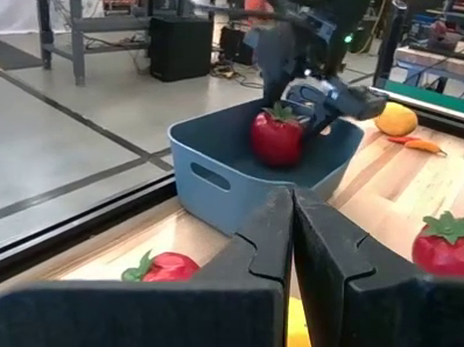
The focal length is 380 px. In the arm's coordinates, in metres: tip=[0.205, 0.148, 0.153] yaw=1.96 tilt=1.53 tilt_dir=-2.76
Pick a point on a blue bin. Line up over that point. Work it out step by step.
Blue bin: pixel (227, 170)
Spot straight below the gripper: below the image
Gap right in the image ≈ -0.028 m
Gap up in the image ≈ 0.185 m
Image right, in the arm's axes = (cos(yaw), sin(yaw)) = (cos(1.96), sin(1.96)) = (-0.379, 0.925)
Image up, in the arm's axes = (-sin(yaw), cos(yaw)) = (-0.925, -0.379)
Move = gap right × image right + gap up × image up = -0.028 × (-0.379, 0.925) + 0.185 × (-0.925, -0.379) = (-0.161, -0.096) m
New position = tip + move = (0.205, 0.148) + (-0.161, -0.096) = (0.044, 0.052) m
Length of the move = √((-0.161)² + (-0.096)²) = 0.187 m
Lined up before moving (within 0.02 m)? 0.187 ≥ 0.02, so no
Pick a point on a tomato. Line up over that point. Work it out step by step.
Tomato: pixel (456, 247)
Spot straight below the gripper: below the image
Gap right in the image ≈ 0.156 m
Gap up in the image ≈ 0.145 m
Image right, in the arm's axes = (cos(yaw), sin(yaw)) = (cos(1.96), sin(1.96)) = (-0.379, 0.925)
Image up, in the arm's axes = (-sin(yaw), cos(yaw)) = (-0.925, -0.379)
Move = gap right × image right + gap up × image up = 0.156 × (-0.379, 0.925) + 0.145 × (-0.925, -0.379) = (-0.193, 0.089) m
New position = tip + move = (0.205, 0.148) + (-0.193, 0.089) = (0.012, 0.237) m
Length of the move = √((-0.193)² + 0.089²) = 0.213 m
Lined up before moving (within 0.02 m)? 0.213 ≥ 0.02, so no
